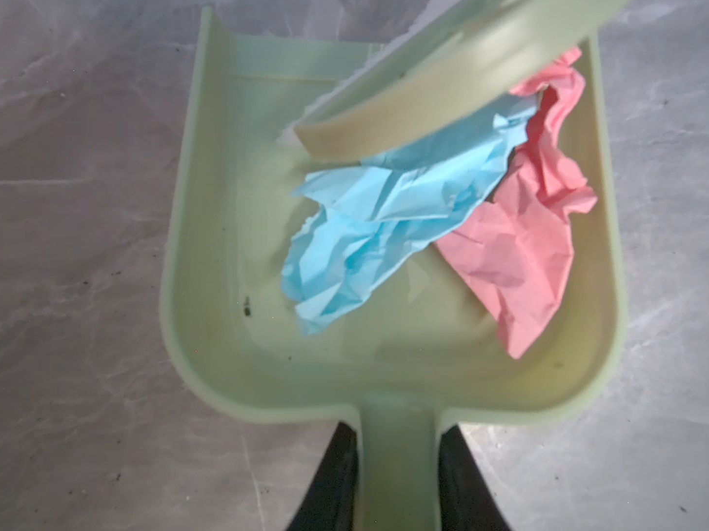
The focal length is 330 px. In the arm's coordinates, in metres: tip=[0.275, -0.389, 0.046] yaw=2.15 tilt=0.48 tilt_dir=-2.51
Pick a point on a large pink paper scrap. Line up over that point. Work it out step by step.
Large pink paper scrap: at (508, 251)
Spot straight below the gripper: (394, 425)
Gap right in the image ≈ 0.033 m
Gap up in the image ≈ 0.047 m
Image right, in the arm's axes = (cos(yaw), sin(yaw)) = (cos(2.15), sin(2.15)) = (-0.547, 0.837)
Image up, in the arm's axes = (-sin(yaw), cos(yaw)) = (-0.837, -0.547)
Move = gap right × image right + gap up × image up = 0.033 × (-0.547, 0.837) + 0.047 × (-0.837, -0.547) = (-0.057, 0.002) m
Target = tip + move = (0.275, -0.389) + (-0.057, 0.002) = (0.218, -0.387) m
Distance to move = √((-0.057)² + 0.002²) = 0.057 m
Lined up to begin with (within 0.02 m)? 0.057 ≥ 0.02, so no
